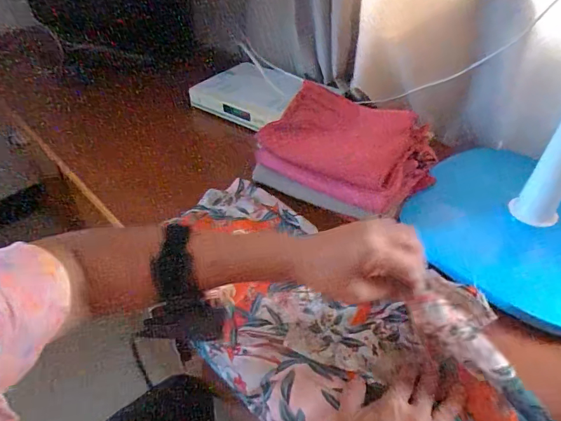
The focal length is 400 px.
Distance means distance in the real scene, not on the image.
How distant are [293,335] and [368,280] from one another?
6.00 inches

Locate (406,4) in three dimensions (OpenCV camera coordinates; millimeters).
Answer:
(204, -333, 646)

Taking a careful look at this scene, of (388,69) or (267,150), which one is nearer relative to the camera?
(267,150)

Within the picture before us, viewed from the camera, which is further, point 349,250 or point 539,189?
point 539,189

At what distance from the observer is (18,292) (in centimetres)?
28.0

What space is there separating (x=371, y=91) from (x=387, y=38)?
10.2 cm

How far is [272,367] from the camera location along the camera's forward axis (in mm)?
434

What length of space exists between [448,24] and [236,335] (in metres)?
0.585

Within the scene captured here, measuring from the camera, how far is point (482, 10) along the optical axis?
0.623 m

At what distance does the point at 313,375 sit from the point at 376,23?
56.5 cm

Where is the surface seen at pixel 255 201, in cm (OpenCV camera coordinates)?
(-3.9, -1.4, 62.1)

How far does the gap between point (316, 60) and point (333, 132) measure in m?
0.338

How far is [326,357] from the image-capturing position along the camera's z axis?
43.5 cm

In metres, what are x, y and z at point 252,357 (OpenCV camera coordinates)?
(-0.030, 0.158, 0.441)

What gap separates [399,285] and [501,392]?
160 millimetres

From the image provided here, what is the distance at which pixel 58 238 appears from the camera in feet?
1.158

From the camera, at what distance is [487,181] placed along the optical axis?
60.6 cm

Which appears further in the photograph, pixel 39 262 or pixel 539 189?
pixel 539 189

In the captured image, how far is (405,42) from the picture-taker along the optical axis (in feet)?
2.286

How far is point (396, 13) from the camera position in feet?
2.164

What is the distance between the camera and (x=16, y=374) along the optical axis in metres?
0.299

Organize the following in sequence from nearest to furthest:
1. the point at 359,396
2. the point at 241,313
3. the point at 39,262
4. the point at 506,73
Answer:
the point at 39,262 < the point at 359,396 < the point at 241,313 < the point at 506,73

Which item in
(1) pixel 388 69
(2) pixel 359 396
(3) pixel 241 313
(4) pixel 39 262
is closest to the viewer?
(4) pixel 39 262
